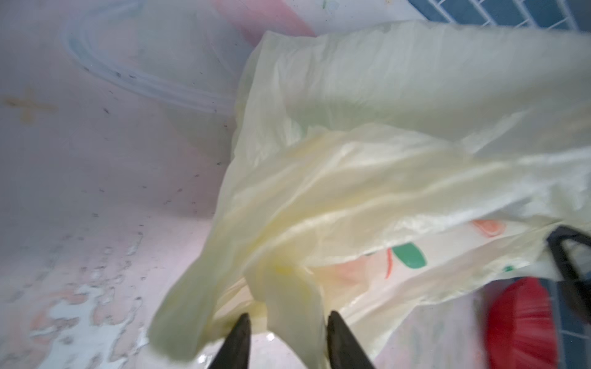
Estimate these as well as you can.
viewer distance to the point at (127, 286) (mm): 154
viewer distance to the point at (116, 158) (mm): 156
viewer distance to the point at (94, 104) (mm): 152
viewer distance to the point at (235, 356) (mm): 69
